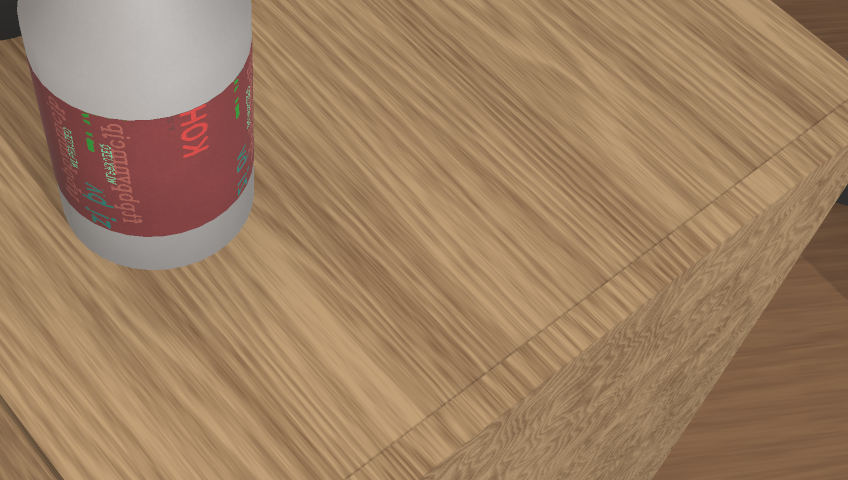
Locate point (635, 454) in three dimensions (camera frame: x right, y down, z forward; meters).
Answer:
(0.086, 0.087, 0.500)

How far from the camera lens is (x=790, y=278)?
0.70m

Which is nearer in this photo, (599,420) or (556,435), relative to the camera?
(556,435)

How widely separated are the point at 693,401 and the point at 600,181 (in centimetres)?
20.1

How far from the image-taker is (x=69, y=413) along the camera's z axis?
0.28 metres

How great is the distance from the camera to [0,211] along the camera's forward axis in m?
0.31

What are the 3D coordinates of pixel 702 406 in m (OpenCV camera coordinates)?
(0.147, 0.088, 0.653)

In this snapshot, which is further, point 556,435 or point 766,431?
point 766,431

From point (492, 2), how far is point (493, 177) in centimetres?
6.5

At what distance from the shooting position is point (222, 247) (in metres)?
0.31

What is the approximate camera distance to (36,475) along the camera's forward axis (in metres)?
0.58

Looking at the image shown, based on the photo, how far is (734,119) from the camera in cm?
35.4

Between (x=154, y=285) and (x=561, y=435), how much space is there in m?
0.13

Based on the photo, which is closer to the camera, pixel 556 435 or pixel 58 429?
pixel 58 429

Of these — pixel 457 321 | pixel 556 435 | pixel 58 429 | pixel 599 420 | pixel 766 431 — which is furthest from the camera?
pixel 766 431

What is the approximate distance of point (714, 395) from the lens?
65.8 cm

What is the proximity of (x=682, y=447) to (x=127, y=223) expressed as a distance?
419mm

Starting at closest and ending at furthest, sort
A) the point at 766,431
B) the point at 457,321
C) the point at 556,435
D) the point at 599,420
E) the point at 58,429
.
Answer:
the point at 58,429 < the point at 457,321 < the point at 556,435 < the point at 599,420 < the point at 766,431

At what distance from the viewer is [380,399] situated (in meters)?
0.29

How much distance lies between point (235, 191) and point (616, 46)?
130 millimetres

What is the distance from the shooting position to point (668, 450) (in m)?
0.57

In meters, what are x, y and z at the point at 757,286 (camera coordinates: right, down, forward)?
(0.113, 0.016, 0.418)

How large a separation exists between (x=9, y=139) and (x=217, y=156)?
0.248 ft
